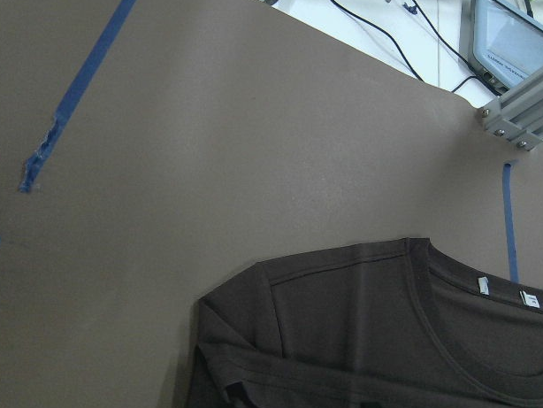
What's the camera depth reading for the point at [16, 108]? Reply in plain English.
The camera is separated from the point at [16, 108] by 0.264 m.

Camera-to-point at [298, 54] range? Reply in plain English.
The camera sees the point at [298, 54] at a depth of 0.386 m.

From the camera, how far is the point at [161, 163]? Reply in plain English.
From the lens, the point at [161, 163] is about 0.289 m away.

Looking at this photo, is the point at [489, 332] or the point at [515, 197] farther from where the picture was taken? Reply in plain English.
Between the point at [489, 332] and the point at [515, 197], the greater distance from the camera belongs to the point at [515, 197].

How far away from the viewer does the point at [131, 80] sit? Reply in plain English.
The camera sees the point at [131, 80] at a depth of 0.305 m.

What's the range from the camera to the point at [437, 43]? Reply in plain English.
In camera coordinates, the point at [437, 43] has a depth of 0.688 m.

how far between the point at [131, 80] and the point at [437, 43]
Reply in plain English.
From the point at [131, 80] to the point at [437, 43] it is 0.569 m.

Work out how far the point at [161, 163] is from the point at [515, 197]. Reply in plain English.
The segment joining the point at [161, 163] and the point at [515, 197] has a length of 0.359 m.

